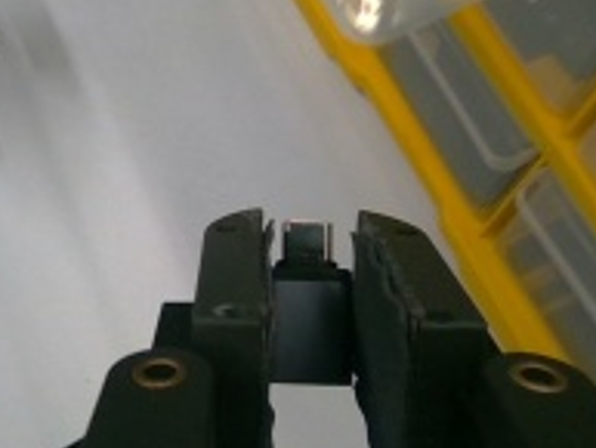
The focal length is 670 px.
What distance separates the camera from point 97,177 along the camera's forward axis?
34.8 cm

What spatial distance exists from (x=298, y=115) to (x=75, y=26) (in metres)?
0.14

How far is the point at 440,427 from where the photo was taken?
0.246ft

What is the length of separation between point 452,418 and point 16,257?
302 mm

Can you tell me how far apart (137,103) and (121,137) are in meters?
0.02

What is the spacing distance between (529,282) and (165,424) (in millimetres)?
267

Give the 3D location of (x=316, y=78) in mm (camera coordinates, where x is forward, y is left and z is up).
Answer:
(372, -10, 80)

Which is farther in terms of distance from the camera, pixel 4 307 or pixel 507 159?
pixel 4 307

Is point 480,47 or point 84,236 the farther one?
point 84,236

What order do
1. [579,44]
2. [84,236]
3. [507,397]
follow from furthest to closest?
1. [84,236]
2. [579,44]
3. [507,397]

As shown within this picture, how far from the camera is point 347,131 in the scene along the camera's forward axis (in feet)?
1.19

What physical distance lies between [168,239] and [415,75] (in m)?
0.14

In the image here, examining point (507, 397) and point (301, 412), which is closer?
point (507, 397)

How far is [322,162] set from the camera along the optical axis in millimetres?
355

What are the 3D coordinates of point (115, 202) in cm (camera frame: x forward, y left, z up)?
(34.4, 9.5, 1.1)

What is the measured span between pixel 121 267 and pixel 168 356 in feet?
0.89

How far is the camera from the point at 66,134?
14.01 inches

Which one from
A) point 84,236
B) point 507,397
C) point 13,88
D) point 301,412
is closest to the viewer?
point 507,397

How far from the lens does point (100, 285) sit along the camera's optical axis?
1.079ft

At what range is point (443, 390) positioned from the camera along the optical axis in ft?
0.24

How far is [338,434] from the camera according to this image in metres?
0.31

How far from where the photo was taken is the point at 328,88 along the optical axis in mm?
370

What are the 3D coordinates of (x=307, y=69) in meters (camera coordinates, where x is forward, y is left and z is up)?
(0.374, -0.004, 0.086)
